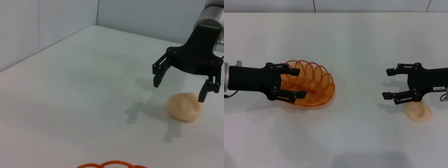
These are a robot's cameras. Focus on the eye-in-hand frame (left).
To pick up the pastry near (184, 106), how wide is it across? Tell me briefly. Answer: My estimate is 64 mm.
